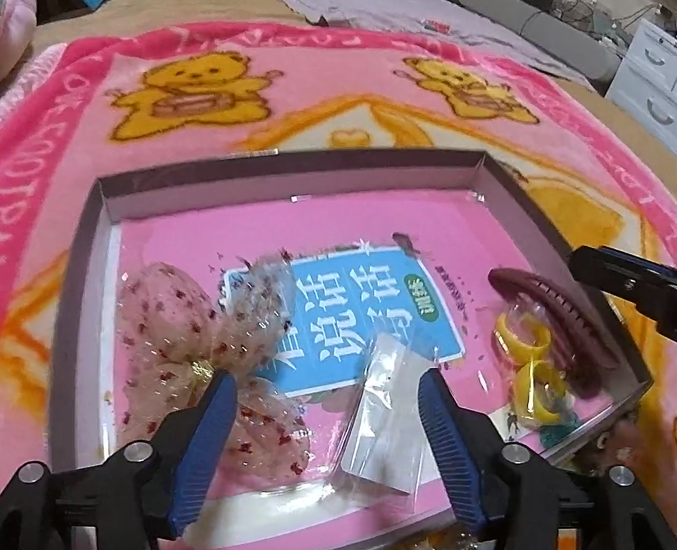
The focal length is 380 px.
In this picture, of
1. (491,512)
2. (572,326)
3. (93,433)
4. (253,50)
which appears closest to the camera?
(491,512)

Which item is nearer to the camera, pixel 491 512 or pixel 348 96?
pixel 491 512

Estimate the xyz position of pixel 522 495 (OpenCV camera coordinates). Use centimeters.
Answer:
(3.7, 4.3, 6.1)

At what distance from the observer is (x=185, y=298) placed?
0.515ft

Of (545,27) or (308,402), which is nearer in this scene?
(308,402)

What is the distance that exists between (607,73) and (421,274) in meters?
1.758

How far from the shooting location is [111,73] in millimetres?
390

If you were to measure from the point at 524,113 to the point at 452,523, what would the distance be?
0.544 metres

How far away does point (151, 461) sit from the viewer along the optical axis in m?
0.068

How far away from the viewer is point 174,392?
0.463 ft

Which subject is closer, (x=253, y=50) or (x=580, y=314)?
(x=580, y=314)

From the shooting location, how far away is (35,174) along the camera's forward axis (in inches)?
10.12

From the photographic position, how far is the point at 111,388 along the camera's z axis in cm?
16.3

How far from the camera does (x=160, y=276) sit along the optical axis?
152mm

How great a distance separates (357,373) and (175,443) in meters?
0.123

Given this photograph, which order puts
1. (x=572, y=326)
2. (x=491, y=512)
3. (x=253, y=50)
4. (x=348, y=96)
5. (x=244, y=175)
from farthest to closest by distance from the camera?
1. (x=253, y=50)
2. (x=348, y=96)
3. (x=244, y=175)
4. (x=572, y=326)
5. (x=491, y=512)

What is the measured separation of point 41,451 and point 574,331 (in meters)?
0.306

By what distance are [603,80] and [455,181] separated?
1.659 meters

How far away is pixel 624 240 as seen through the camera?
0.325m

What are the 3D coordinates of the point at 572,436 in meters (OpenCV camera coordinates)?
(0.124, 0.084, 0.162)

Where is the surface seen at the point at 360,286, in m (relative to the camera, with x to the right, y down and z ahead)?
(0.013, 0.006, 0.224)

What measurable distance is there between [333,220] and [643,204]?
0.439 m

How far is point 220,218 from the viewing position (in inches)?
9.80
